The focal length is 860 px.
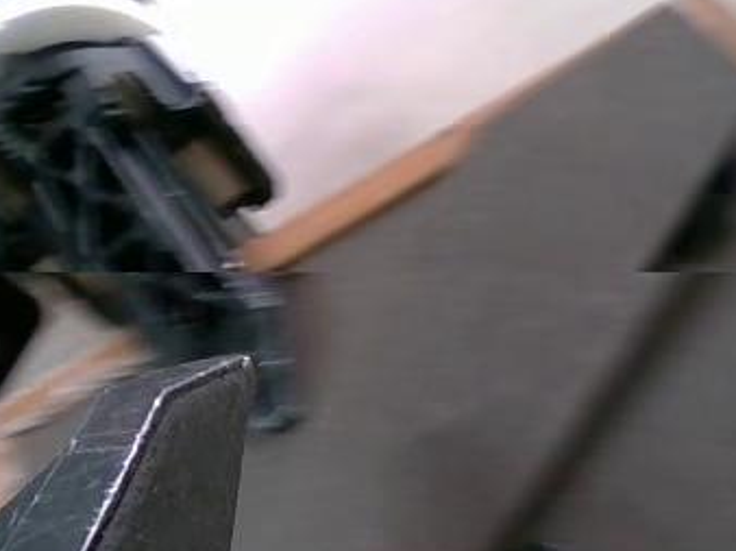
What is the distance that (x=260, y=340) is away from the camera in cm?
15.4

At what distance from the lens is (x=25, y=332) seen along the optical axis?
0.659ft

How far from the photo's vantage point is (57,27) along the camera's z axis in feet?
0.57

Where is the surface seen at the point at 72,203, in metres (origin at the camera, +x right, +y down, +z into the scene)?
(-0.057, -0.013, 0.177)

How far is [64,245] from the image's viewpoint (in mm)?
182

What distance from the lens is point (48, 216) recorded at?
0.592ft

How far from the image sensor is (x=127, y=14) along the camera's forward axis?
0.570 feet

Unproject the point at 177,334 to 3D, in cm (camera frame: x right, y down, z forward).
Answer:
(-3.5, 1.1, 16.4)

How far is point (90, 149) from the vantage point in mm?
172

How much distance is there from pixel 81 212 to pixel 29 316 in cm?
3.7

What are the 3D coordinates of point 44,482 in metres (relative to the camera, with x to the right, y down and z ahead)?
(-0.025, 0.017, 0.069)

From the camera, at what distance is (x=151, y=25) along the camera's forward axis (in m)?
0.18

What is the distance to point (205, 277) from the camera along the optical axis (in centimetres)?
16.2
